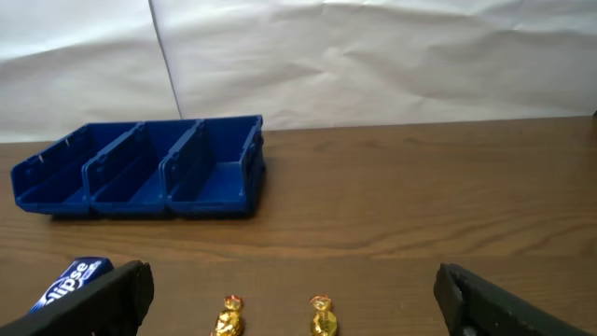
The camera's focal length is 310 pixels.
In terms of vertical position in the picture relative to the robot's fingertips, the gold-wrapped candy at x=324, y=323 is further down.
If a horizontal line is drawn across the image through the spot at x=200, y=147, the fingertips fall below it.
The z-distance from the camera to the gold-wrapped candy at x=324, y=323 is 250 mm.
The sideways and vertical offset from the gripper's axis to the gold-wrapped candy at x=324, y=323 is 20 mm right and 155 mm down.
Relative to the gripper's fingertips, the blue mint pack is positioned 210 mm left, 153 mm down and 142 mm forward.
